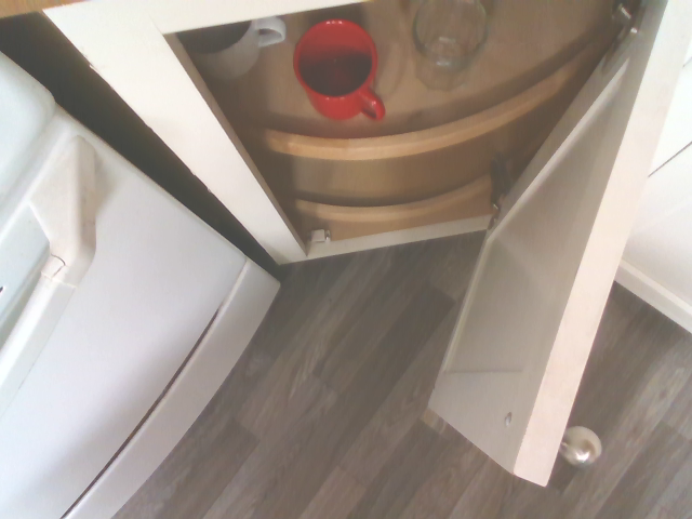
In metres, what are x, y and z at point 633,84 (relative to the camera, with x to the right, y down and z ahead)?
(0.168, -0.100, 0.390)

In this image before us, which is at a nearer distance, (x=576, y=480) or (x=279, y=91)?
(x=279, y=91)

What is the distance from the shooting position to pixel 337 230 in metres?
1.071

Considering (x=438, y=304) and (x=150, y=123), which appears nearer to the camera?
(x=150, y=123)

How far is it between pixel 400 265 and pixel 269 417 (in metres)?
0.346

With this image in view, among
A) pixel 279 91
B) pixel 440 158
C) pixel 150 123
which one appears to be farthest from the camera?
pixel 440 158

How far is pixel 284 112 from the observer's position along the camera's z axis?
76.7 centimetres

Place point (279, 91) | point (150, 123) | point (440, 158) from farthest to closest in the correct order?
point (440, 158)
point (279, 91)
point (150, 123)

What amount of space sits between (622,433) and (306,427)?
1.713 feet

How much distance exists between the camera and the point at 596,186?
15.08 inches

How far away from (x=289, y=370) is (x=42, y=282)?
68.7cm

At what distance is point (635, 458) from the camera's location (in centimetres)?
108.1

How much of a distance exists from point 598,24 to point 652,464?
28.70 inches

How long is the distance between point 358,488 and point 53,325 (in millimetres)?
722

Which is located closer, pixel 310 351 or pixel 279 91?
pixel 279 91

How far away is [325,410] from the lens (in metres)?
1.122

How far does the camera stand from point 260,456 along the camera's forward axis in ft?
3.664

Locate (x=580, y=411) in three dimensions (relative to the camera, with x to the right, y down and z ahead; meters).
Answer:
(0.386, 0.261, 1.097)

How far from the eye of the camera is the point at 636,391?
3.598 ft

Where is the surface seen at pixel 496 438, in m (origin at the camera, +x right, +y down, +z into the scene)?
(0.094, 0.116, 0.416)

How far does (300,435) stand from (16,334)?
2.275ft

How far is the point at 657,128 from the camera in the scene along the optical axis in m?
0.367

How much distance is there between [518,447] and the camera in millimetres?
349
